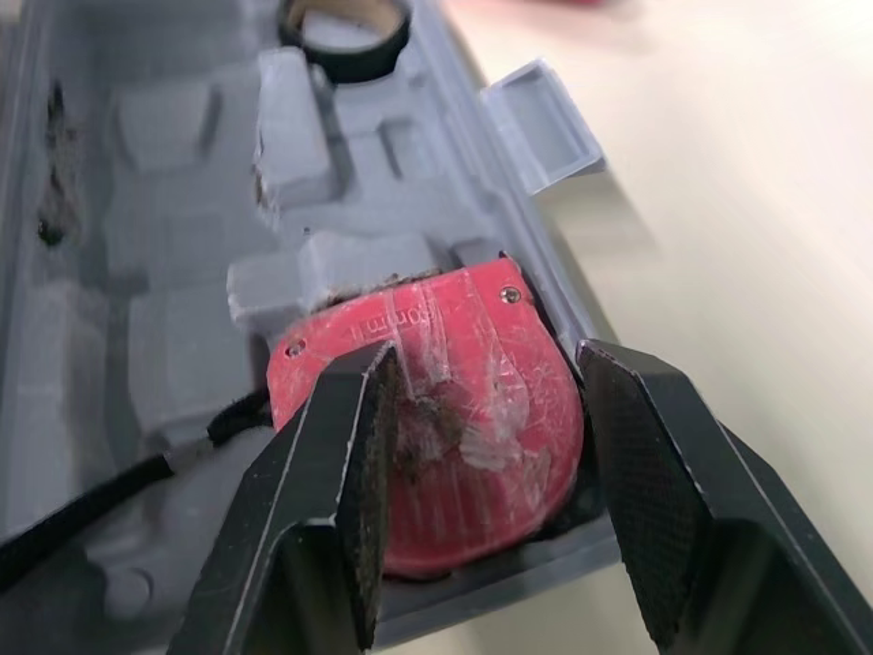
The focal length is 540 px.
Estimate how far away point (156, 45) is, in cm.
17.0
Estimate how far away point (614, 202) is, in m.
0.158
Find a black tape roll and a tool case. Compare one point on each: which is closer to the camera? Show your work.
Black tape roll: at (371, 64), depth ≈ 16.8 cm
Tool case: at (188, 173), depth ≈ 14.8 cm
Compare the depths: 14.8 < 16.8
Answer: tool case
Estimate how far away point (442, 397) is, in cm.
10.1
